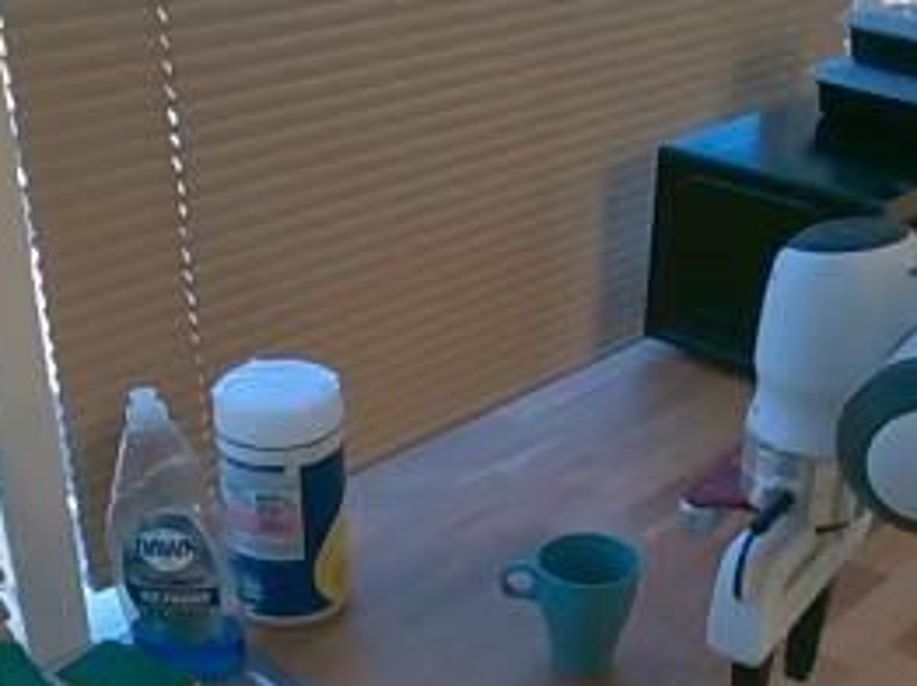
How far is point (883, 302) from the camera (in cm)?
80.2
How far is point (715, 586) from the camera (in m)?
0.867
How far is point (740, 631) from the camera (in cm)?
86.6
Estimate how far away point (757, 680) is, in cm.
92.8
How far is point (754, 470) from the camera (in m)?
0.884
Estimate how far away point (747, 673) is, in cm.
93.0
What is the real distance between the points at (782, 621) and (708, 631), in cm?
5.2
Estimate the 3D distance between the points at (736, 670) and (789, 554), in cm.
10.7
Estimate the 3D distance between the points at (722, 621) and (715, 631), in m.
0.010
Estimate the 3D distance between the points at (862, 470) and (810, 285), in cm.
12.4
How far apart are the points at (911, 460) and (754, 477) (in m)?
0.165
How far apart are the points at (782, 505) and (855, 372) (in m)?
0.095
